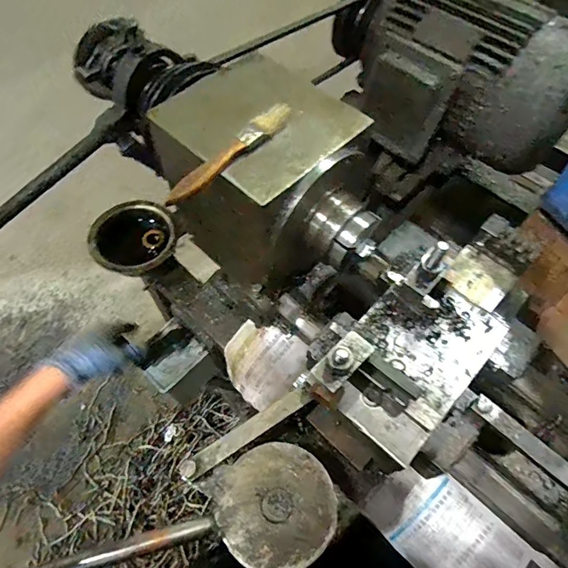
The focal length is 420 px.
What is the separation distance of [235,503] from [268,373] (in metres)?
0.23

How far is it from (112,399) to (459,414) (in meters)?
1.15

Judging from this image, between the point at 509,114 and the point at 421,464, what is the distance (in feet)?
1.45

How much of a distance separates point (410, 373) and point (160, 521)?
3.194ft

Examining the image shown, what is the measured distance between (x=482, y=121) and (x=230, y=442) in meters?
0.52

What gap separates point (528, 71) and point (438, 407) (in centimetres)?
43.1

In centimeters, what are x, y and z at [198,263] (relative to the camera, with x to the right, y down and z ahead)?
(-13.6, -3.2, 66.3)

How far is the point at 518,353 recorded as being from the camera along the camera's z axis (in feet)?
1.50

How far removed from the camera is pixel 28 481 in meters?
1.16

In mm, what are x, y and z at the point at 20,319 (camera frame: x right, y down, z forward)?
(-908, 122, 1431)

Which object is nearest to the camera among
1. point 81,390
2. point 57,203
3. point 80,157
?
point 80,157

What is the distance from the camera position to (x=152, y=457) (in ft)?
3.87

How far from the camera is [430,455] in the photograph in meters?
0.41

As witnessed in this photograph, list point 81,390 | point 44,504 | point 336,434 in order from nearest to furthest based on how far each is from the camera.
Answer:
point 336,434 < point 44,504 < point 81,390

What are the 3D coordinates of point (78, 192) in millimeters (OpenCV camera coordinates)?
(-777, -345, 1573)

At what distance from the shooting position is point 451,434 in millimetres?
411

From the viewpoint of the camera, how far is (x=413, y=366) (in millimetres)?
388

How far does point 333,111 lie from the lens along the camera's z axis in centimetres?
42.4

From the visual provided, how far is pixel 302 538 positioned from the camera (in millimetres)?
342

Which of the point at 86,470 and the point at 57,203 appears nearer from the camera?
the point at 86,470

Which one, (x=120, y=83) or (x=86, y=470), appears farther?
(x=86, y=470)

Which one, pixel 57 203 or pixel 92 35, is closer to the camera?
pixel 92 35

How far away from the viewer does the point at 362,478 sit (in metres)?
0.39
